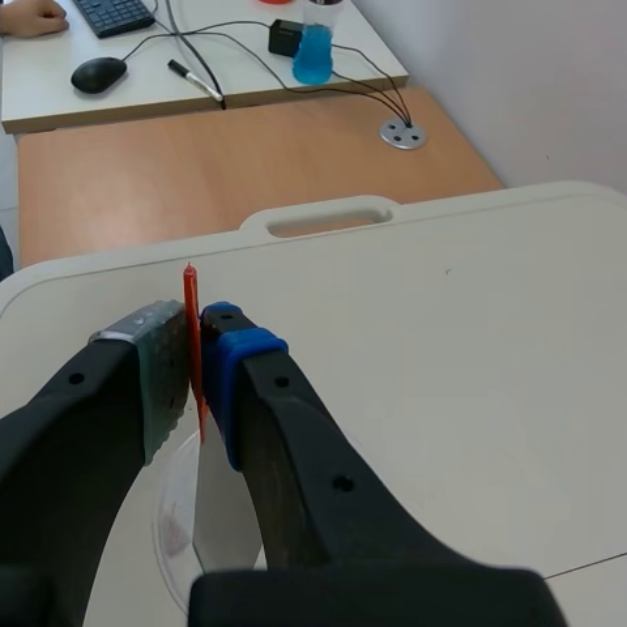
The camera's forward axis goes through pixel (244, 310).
### Compute the position of the mouse relative to the camera in cm. Axis convention: x right, y down, z forward.
[-23.3, -38.8, 82.8]

### Tell me the coordinates of the bottle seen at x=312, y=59 in the camera's frame of reference, where the axes are x right, y down, z forward, in cm.
[11.6, -42.4, 85.7]

